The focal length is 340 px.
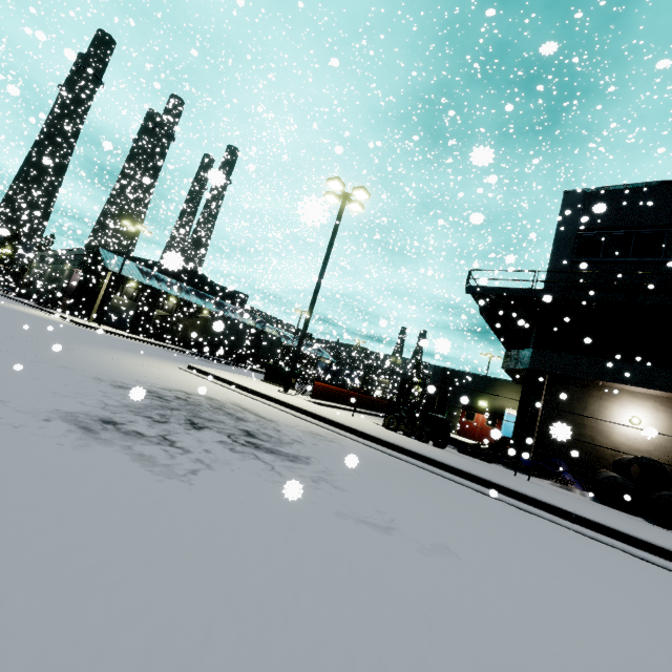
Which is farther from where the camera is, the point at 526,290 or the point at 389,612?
the point at 526,290

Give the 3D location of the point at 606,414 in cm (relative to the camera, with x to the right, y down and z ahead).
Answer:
(1234, 357, 1534)

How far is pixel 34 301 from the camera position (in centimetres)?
4684

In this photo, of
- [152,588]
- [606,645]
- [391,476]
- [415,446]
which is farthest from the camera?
[415,446]

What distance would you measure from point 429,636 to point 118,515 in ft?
7.31

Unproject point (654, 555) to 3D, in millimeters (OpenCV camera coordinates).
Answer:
(5346, 3690, 5637)

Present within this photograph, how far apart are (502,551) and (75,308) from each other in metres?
44.2

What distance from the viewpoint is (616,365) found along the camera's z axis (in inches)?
572

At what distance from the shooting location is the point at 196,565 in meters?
2.08

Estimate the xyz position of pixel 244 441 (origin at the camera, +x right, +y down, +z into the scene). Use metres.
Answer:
(-1.50, 1.72, 5.47)

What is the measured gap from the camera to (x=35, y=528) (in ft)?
6.50

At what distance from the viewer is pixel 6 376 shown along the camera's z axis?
5.21m

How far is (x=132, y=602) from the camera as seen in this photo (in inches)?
65.9

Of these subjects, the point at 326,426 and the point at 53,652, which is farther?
the point at 326,426

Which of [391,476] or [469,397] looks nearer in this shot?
[391,476]

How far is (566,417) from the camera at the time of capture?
53.0ft

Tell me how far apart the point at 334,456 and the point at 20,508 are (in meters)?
4.86

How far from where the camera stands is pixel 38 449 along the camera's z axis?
302cm

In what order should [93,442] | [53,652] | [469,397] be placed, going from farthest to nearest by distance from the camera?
1. [469,397]
2. [93,442]
3. [53,652]

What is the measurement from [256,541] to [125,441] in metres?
2.26

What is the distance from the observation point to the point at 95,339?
17.3 meters

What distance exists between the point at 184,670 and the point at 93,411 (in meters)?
4.36

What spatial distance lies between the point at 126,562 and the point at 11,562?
0.52m
